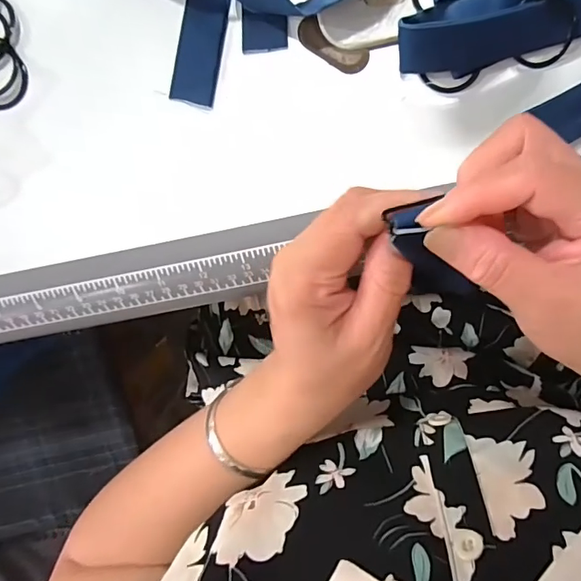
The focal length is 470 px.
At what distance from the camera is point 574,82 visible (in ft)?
0.723

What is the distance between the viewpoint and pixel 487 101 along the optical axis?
23.1 cm

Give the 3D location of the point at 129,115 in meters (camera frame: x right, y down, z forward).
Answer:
(-0.085, -0.098, 0.270)

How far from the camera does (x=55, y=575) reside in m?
0.321

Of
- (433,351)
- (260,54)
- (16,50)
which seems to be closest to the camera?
(260,54)

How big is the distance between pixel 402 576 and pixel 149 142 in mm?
251

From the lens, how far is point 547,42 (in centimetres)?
22.1

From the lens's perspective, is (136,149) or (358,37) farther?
(136,149)

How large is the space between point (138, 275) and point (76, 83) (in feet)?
0.366

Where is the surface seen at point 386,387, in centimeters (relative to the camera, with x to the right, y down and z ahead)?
(7.7, 7.3, 36.0)

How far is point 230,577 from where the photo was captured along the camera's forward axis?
8.11 inches

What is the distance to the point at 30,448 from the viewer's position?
68.0cm

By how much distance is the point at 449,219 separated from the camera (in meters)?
0.163

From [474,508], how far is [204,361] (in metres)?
0.301

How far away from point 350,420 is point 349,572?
0.136 metres

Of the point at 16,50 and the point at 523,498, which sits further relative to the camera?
the point at 16,50

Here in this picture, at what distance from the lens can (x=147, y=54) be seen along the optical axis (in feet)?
0.867

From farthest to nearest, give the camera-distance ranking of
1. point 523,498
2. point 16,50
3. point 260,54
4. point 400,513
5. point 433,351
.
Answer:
point 433,351, point 16,50, point 260,54, point 400,513, point 523,498

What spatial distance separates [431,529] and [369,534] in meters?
0.029

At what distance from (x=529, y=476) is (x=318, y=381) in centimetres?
10.8

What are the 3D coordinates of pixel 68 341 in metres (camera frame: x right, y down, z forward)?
(-0.260, 0.058, 0.617)

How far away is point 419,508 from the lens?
22.5 centimetres
